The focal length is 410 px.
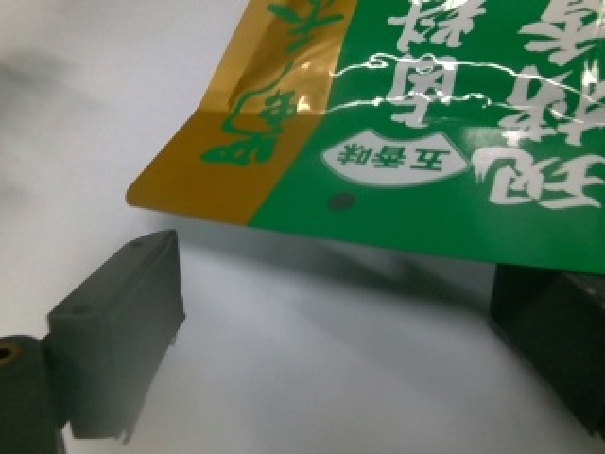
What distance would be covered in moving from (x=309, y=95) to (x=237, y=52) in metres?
0.05

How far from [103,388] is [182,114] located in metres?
0.13

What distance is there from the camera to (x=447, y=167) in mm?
112

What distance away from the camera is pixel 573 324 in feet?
0.23

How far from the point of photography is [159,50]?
204mm

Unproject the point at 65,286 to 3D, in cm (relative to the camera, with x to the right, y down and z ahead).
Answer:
(-9.3, 2.3, 16.0)

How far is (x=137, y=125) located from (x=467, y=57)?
14.0cm

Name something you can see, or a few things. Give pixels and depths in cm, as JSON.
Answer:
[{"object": "packet", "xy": [484, 142], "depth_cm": 11.1}]

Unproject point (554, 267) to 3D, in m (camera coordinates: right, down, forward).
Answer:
(0.046, 0.007, 0.075)

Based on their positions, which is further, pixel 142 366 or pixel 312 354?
pixel 312 354

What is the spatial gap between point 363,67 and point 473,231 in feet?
0.22

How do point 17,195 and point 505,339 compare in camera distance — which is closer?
point 505,339

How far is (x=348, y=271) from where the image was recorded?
120 mm

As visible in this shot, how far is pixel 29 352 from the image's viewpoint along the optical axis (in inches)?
2.42

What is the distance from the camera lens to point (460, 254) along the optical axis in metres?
0.09

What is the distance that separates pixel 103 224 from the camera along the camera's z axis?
167mm

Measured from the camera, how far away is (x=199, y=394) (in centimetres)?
12.2

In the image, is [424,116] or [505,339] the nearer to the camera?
[505,339]
